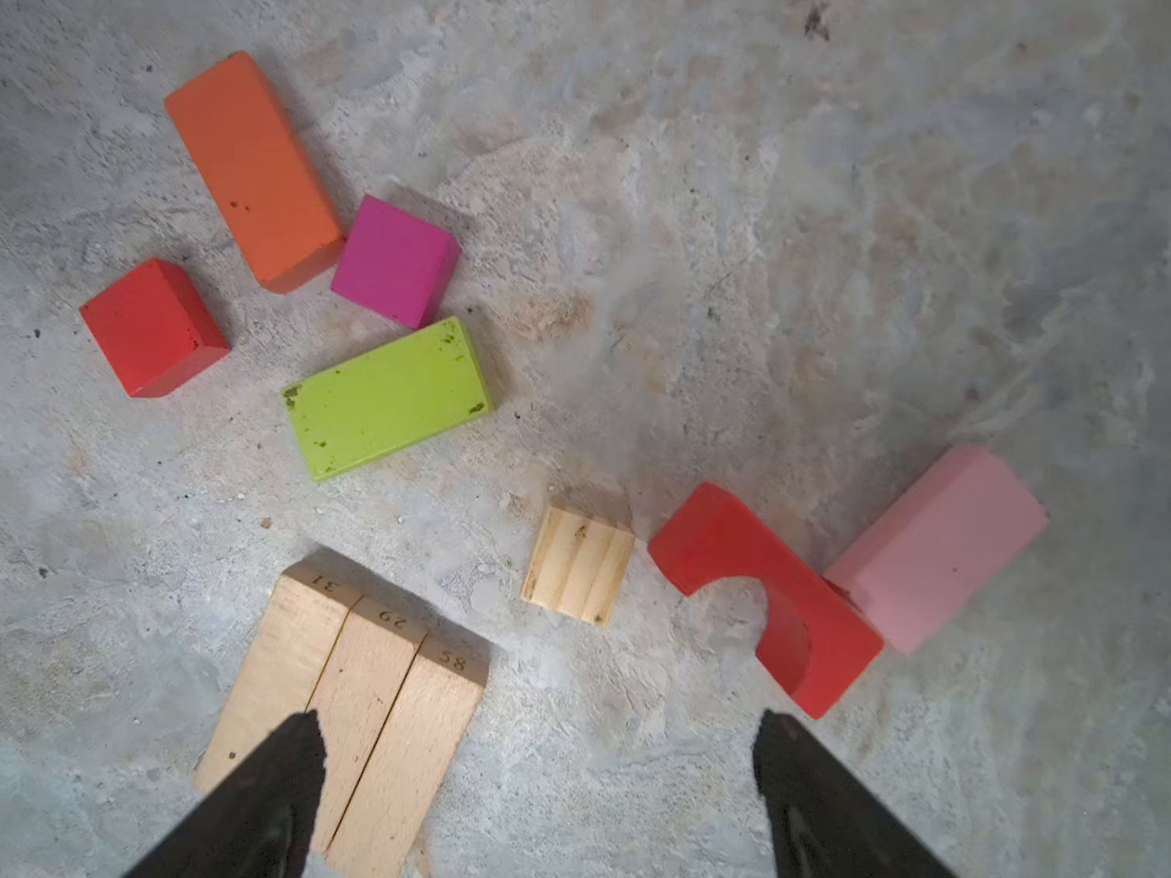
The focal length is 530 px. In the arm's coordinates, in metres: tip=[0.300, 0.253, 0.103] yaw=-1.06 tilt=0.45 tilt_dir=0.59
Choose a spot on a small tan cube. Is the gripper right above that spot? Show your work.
Small tan cube: at (579, 566)
Going straight down, the gripper lands at: (539, 609)
Gap right in the image ≈ 0.013 m
Gap up in the image ≈ 0.012 m
Image right, in the arm's axes = (cos(yaw), sin(yaw)) = (cos(-1.06), sin(-1.06)) = (0.489, -0.872)
Image up, in the arm's axes = (-sin(yaw), cos(yaw)) = (0.872, 0.489)
Move = gap right * image right + gap up * image up = 0.013 * (0.489, -0.872) + 0.012 * (0.872, 0.489) = (0.017, -0.005) m
Goal = tip + move = (0.300, 0.253) + (0.017, -0.005) = (0.317, 0.248) m
Distance to move = sqrt(0.017^2 + (-0.005)^2) = 0.018 m
Lined up (within 0.02 m)? 0.018 < 0.02, so yes
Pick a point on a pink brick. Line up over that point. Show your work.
Pink brick: at (936, 542)
Going straight down, the gripper lands at: (539, 609)
Gap right in the image ≈ 0.124 m
Gap up in the image ≈ 0.020 m
Image right, in the arm's axes = (cos(yaw), sin(yaw)) = (cos(-1.06), sin(-1.06)) = (0.489, -0.872)
Image up, in the arm's axes = (-sin(yaw), cos(yaw)) = (0.872, 0.489)
Move = gap right * image right + gap up * image up = 0.124 * (0.489, -0.872) + 0.020 * (0.872, 0.489) = (0.078, -0.098) m
Goal = tip + move = (0.300, 0.253) + (0.078, -0.098) = (0.378, 0.155) m
Distance to move = sqrt(0.078^2 + (-0.098)^2) = 0.125 m
Lined up before the move (within 0.02 m)? 0.125 >= 0.02, so no
